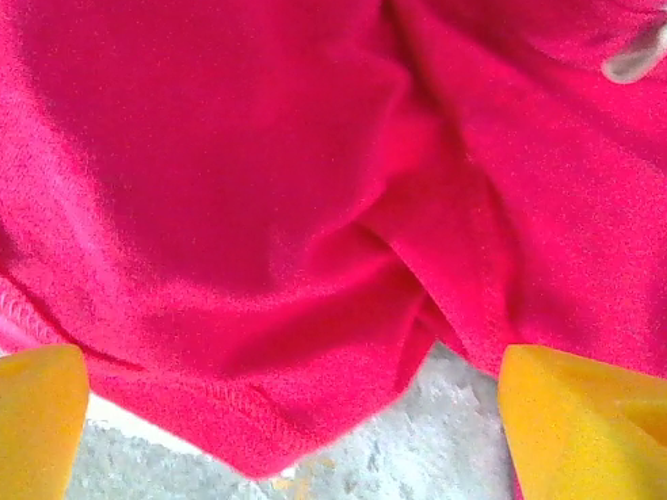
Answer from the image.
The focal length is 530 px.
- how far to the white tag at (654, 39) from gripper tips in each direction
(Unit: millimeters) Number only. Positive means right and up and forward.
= +80, +48, +51
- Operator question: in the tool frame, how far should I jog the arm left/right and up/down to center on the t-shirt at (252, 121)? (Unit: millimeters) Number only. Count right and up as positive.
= -10, +28
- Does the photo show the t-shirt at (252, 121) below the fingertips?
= no
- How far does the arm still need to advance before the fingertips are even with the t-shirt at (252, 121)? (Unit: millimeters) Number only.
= 53
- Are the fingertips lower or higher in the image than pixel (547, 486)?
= higher
